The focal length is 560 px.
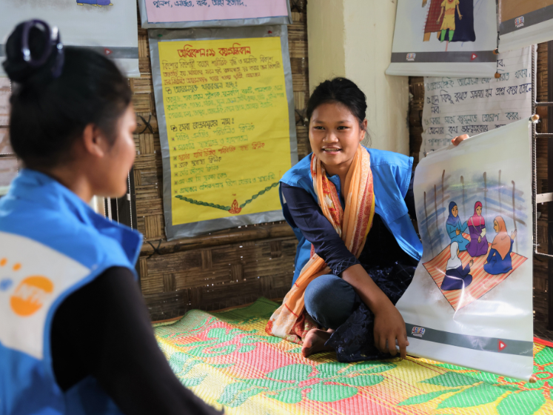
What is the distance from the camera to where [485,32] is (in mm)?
2546

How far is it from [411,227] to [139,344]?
1.74 m

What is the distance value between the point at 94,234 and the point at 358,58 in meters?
2.50

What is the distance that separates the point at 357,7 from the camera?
2999 millimetres

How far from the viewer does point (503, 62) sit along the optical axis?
8.19 ft

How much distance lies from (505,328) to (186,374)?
1113mm

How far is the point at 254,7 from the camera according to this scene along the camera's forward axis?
3.02 meters

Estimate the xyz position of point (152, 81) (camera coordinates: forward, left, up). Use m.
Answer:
(2.93, 0.65, 0.66)

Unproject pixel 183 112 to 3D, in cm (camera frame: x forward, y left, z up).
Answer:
(297, 49, 50)

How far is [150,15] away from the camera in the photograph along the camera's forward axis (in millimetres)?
2829

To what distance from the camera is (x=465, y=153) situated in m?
1.96

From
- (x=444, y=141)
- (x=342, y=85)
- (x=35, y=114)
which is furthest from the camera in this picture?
(x=444, y=141)

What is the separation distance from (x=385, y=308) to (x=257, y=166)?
4.37 feet

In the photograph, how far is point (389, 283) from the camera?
2.27 metres

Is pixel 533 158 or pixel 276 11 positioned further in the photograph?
pixel 276 11

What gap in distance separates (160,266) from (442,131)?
1.66 meters

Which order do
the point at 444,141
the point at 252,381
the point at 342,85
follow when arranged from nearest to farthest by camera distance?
the point at 252,381 → the point at 342,85 → the point at 444,141

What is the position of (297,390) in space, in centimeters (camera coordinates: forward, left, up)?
(184, -7, -60)

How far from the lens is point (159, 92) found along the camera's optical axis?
9.58 ft

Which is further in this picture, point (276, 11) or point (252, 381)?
point (276, 11)

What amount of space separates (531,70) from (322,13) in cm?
121

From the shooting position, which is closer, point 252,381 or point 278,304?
point 252,381

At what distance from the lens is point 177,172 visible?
298 centimetres
